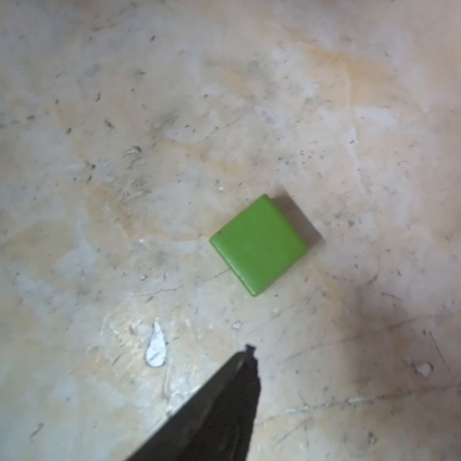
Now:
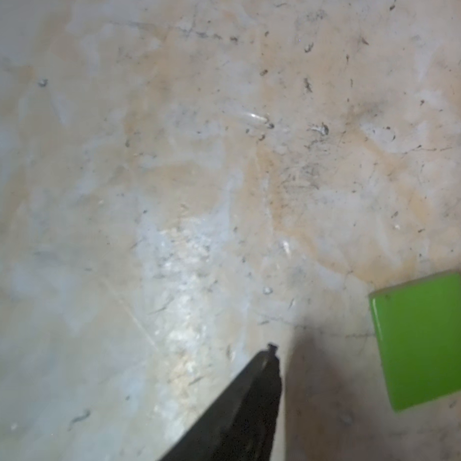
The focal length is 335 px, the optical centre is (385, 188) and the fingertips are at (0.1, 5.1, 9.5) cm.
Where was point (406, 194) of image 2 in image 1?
[220, 164]
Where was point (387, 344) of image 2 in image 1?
[231, 261]
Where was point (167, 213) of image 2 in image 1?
[37, 266]
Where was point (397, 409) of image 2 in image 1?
[256, 295]
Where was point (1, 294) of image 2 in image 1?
out of view
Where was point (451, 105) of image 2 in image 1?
[228, 88]
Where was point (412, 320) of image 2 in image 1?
[243, 238]
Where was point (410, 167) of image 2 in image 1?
[215, 145]
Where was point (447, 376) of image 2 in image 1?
[280, 259]
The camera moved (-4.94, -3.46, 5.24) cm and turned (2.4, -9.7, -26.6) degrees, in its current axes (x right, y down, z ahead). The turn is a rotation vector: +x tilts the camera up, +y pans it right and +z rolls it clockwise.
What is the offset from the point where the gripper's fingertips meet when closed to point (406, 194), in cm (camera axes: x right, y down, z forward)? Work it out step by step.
Match in image 1: (220, 164)
Lens distortion: small
With the camera's turn undone = (220, 164) rotated by (-2.4, 9.7, 26.6) degrees = (307, 124)
Disparity in x = 307 - 406 = -99 px
Pixels from centre = 307 - 385 = -78 px
Depth = (focal length * move right - pixels from centre * move ahead) / disparity = (335 * (-4.94) - (-78) * 5.24) / (-99) = (-1654.9 - (-408.72)) / (-99) = -1246.18 / (-99) = 12.6 cm
Right of the camera = (x - centre x) * depth / focal length = (406 - 385) * 12.6 / 335 = 0.8 cm
Down from the camera = (y - centre y) * depth / focal length = (194 - 188) * 12.6 / 335 = 0.2 cm
From the fingertips = (right, down, depth) - fingertips = (0.8, 0.2, 12.6) - (0.1, 5.1, 9.5) = (0.7, -4.9, 3.1) cm
Between the fingers? no
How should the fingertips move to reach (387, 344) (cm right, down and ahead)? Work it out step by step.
Match in image 1: (231, 261)
Lens distortion: small
With the camera's turn undone = (231, 261) rotated by (-2.4, 9.7, 26.6) degrees = (275, 210)
Disparity in y = 210 - 344 = -134 px
Pixels from centre = 210 - 188 = 22 px
Depth = (focal length * move down - pixels from centre * move ahead) / disparity = (335 * (-3.46) - 22 * 5.24) / (-134) = (-1159.1 - 115.28) / (-134) = -1274.38 / (-134) = 9.5 cm
Right of the camera: about 0.1 cm
Down from the camera: about 4.2 cm
From the fingertips = (right, down, depth) - fingertips = (0.1, 4.2, 9.5) - (0.1, 5.1, 9.5) = (0.0, -0.9, 0.0) cm
Between the fingers? yes
